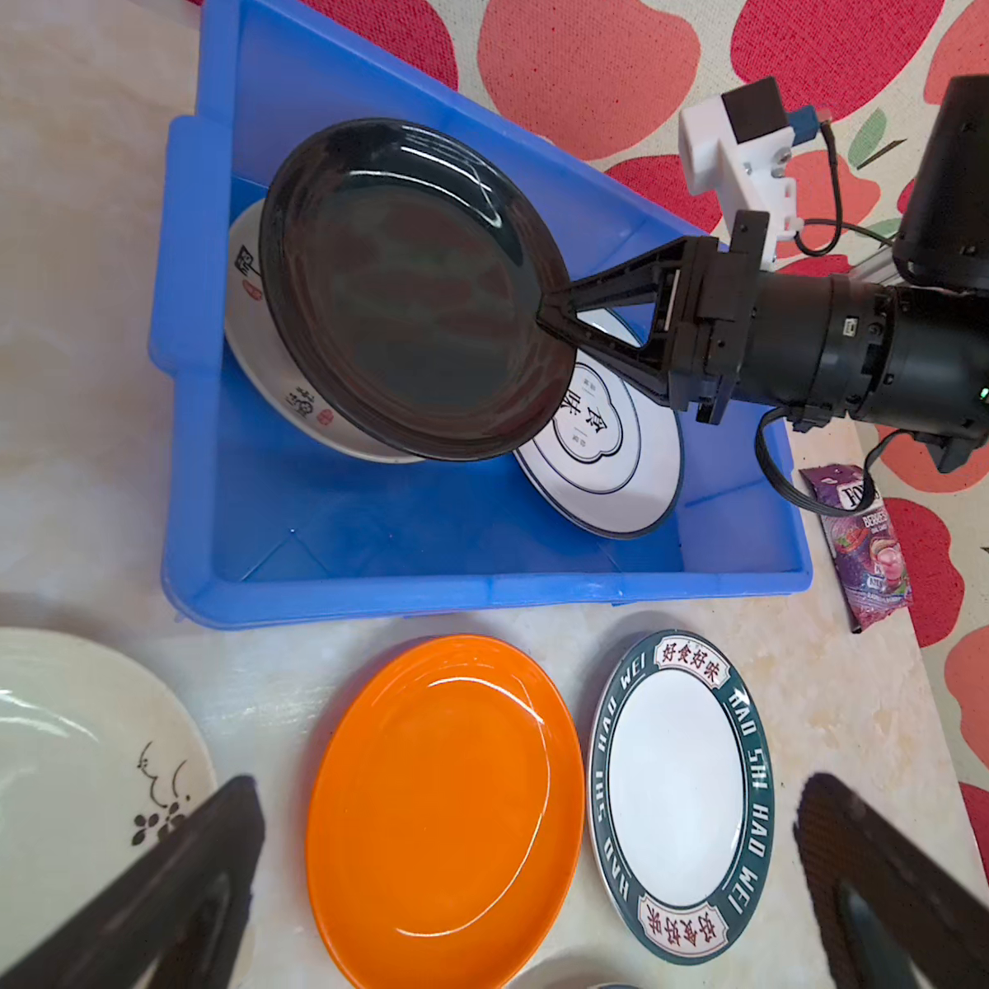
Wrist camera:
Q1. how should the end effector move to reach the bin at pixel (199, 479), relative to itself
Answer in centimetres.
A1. 9.9 centimeters to the left, 1.4 centimeters up and 9.0 centimeters forward to get there.

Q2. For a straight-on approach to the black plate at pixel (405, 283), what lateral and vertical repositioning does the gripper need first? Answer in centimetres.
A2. Roughly 5.6 centimeters to the left and 5.0 centimeters up.

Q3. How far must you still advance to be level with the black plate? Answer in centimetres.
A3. I'd say 20.8 centimeters.

